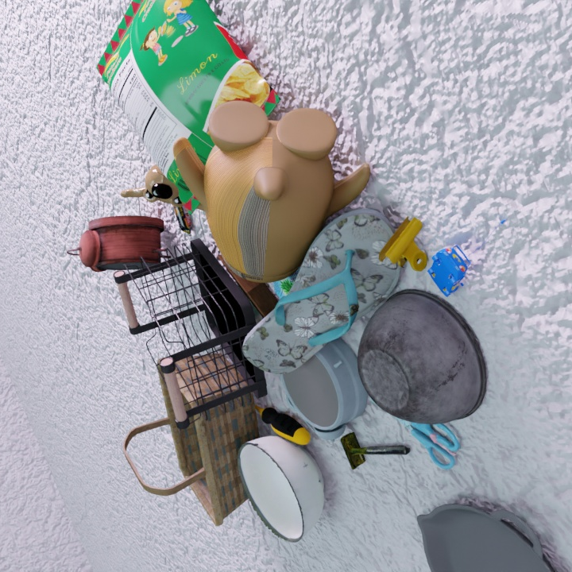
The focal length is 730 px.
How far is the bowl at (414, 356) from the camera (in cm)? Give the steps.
Opposite edges: (419, 289), (419, 423)
True size parallel to the image plane ≈ 13.6 cm
Apparent size = 423 - 289 = 134 px
Distance from the camera = focal length * true size / apparent size = 730 * 13.6 / 134 = 74.1 cm
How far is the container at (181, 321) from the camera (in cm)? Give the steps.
Opposite edges: (195, 239), (260, 396)
True size parallel to the image plane ≈ 23.3 cm
Apparent size = sqrt((260 - 195)^2 + (396 - 239)^2) = 170 px
Distance from the camera = focal length * true size / apparent size = 730 * 23.3 / 170 = 100.1 cm
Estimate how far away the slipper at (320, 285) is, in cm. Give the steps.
Opposite edges: (390, 224), (251, 364)
True size parallel to the image plane ≈ 21.2 cm
Apparent size = sqrt((390 - 251)^2 + (364 - 224)^2) = 197 px
Distance from the camera = focal length * true size / apparent size = 730 * 21.2 / 197 = 78.6 cm
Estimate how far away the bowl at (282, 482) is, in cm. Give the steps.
Opposite edges: (282, 437), (283, 539)
True size parallel to the image plane ≈ 14.5 cm
Apparent size = sqrt((283 - 282)^2 + (539 - 437)^2) = 102 px
Distance from the camera = focal length * true size / apparent size = 730 * 14.5 / 102 = 103.8 cm
